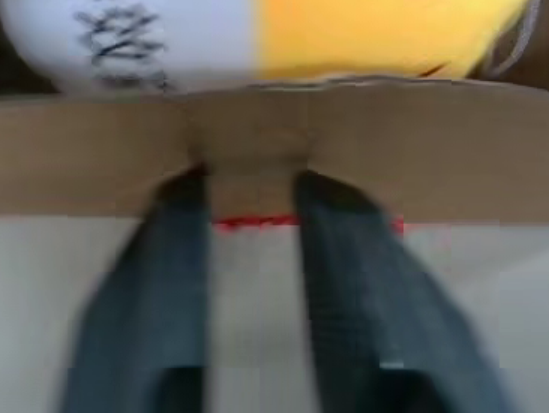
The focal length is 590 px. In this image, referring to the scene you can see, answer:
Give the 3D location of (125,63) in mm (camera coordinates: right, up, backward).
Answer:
(-23, 22, -90)

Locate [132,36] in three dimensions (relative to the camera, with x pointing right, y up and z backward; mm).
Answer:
(-22, 26, -88)

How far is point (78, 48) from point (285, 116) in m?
0.036

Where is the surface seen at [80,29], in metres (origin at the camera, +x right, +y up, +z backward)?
(-0.031, 0.028, -0.089)

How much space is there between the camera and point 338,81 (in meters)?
0.076

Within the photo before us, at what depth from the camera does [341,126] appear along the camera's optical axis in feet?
0.285

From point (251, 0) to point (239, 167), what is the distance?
27 mm

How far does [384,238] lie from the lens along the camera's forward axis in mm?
76

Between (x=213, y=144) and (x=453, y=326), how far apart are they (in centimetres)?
4.3

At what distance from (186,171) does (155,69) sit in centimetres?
1.7

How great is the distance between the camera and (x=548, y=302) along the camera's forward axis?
0.136 meters

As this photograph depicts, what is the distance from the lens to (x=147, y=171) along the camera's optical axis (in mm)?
99

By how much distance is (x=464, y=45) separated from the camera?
98 millimetres

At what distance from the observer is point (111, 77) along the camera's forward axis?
0.301 ft

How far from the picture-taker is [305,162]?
0.097 metres

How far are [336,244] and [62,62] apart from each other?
0.175 ft

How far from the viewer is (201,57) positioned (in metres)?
0.088
